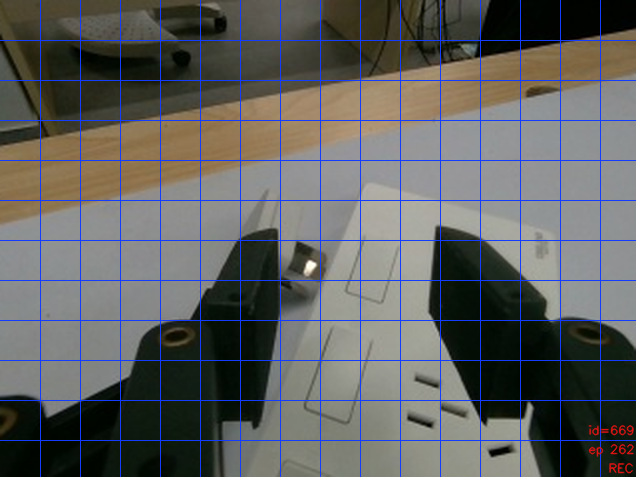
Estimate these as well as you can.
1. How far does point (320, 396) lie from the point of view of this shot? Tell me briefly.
127 millimetres or so.
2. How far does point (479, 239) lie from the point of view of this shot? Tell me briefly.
93 millimetres or so.
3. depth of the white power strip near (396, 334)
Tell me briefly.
Depth: 143 millimetres.
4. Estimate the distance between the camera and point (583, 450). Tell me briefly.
59 millimetres, roughly.
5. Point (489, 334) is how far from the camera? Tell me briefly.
Around 74 millimetres.
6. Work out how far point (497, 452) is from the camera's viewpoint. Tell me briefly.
Maybe 122 millimetres.
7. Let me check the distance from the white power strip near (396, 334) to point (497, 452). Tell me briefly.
Straight line: 44 millimetres.
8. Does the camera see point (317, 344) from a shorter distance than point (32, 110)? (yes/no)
Yes.
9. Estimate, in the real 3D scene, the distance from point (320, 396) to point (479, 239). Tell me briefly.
approx 67 millimetres
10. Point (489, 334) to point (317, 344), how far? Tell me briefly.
Close to 73 millimetres.
